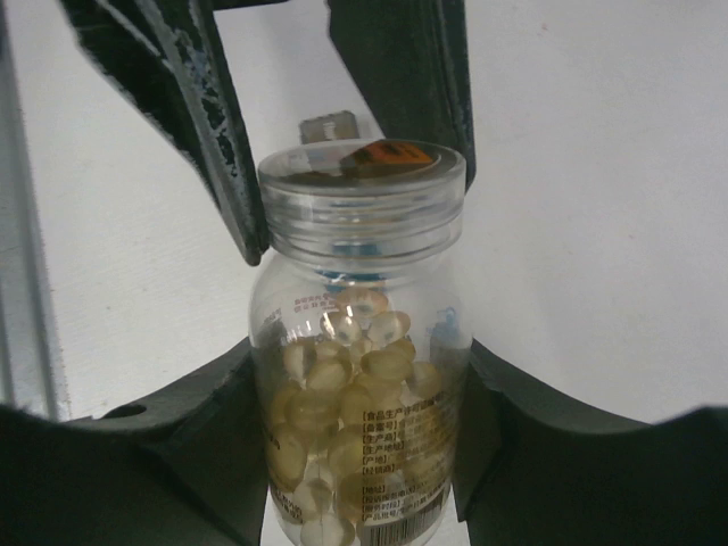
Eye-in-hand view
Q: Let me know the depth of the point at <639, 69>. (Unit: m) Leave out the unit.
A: 0.318
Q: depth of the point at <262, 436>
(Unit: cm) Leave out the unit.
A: 10.9
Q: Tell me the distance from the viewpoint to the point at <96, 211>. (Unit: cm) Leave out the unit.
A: 32.9
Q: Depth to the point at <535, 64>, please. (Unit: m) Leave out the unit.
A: 0.326
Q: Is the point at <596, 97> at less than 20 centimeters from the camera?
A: no
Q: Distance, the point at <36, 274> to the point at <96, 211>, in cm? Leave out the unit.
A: 6.3
